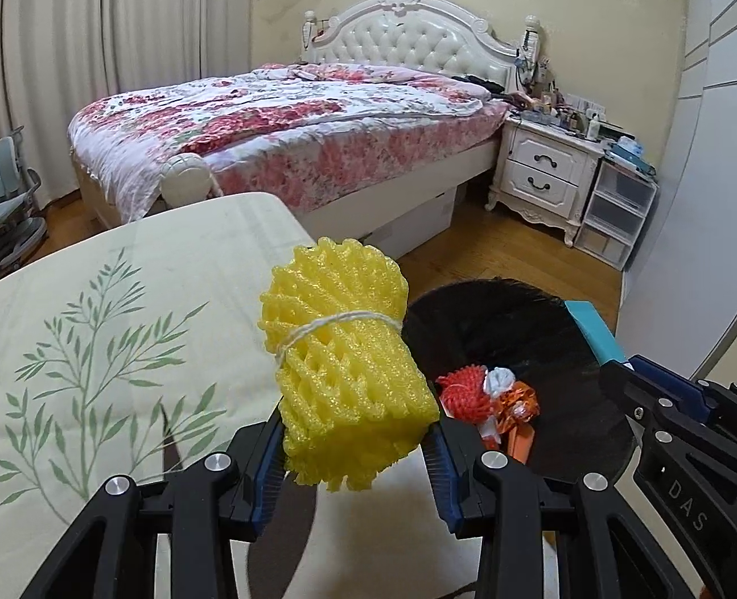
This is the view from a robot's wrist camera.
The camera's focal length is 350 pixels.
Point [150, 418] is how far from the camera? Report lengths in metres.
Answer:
Estimated at 0.159 metres.
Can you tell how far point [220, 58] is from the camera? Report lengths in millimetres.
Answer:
Looks like 2295 millimetres.
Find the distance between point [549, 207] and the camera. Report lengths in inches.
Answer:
Its depth is about 62.3 inches.
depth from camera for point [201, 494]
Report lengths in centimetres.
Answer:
Close to 6.1 centimetres.
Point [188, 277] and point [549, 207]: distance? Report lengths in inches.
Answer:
It's about 69.6 inches.
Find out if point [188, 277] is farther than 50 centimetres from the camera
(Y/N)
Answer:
N.
